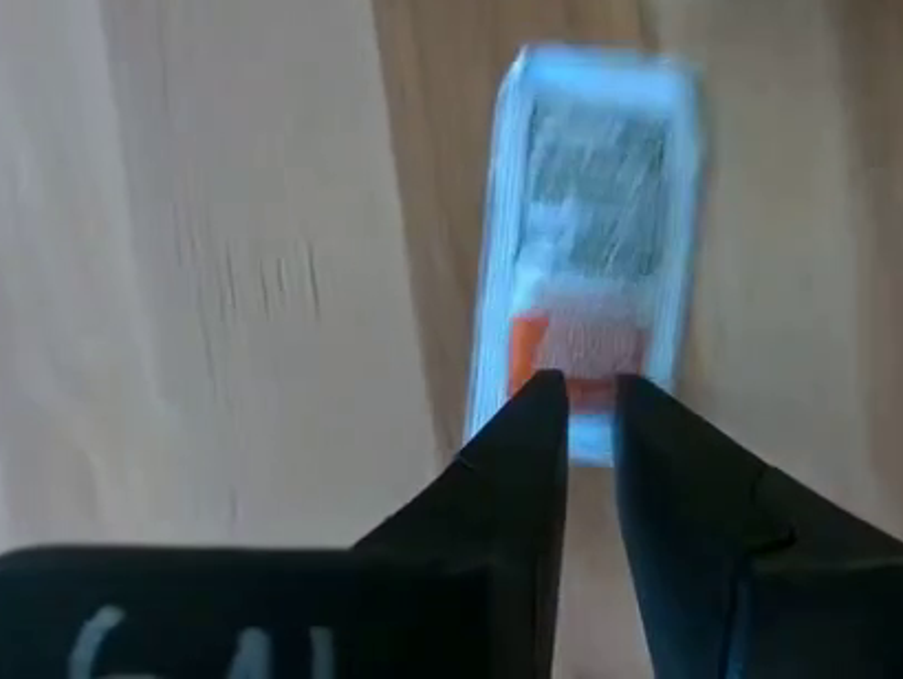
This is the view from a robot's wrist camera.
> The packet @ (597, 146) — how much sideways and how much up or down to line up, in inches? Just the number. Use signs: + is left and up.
[0.1, 1.6]
